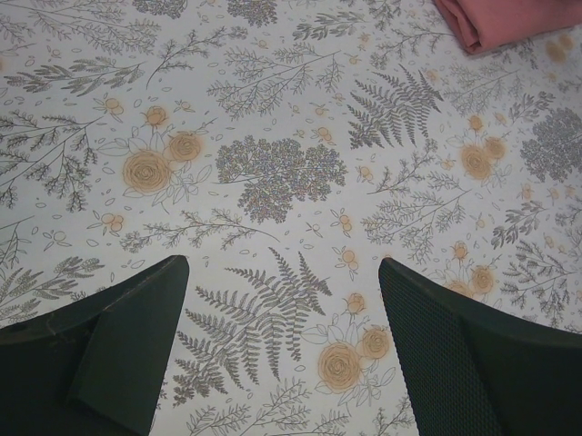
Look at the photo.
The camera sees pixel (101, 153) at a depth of 30.1 cm.
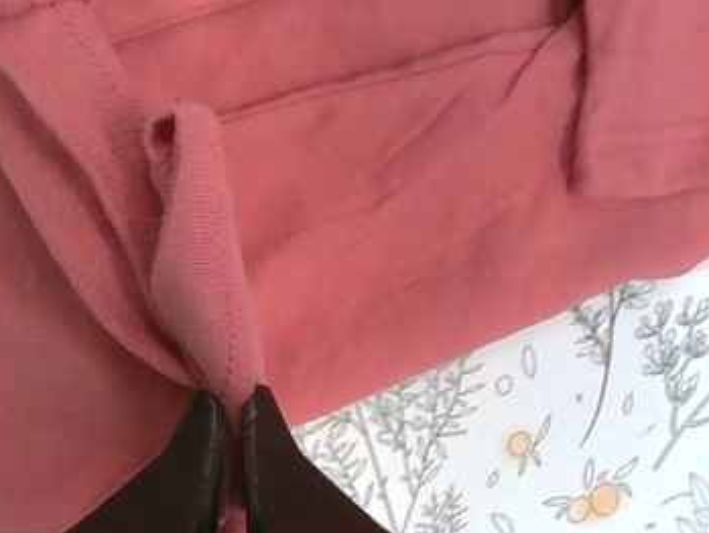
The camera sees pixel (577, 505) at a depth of 28.7 cm.
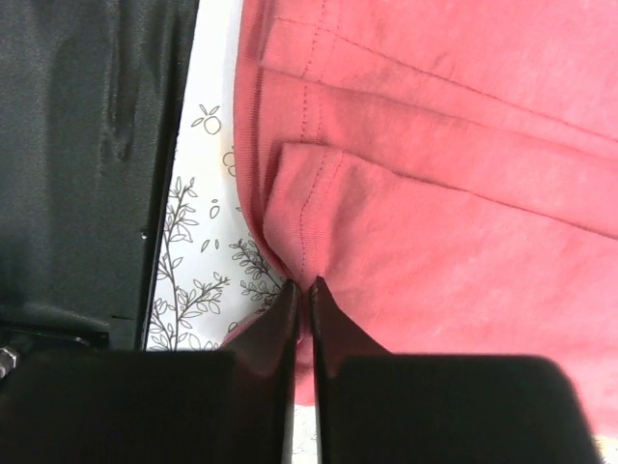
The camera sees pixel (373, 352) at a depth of 8.1 cm.
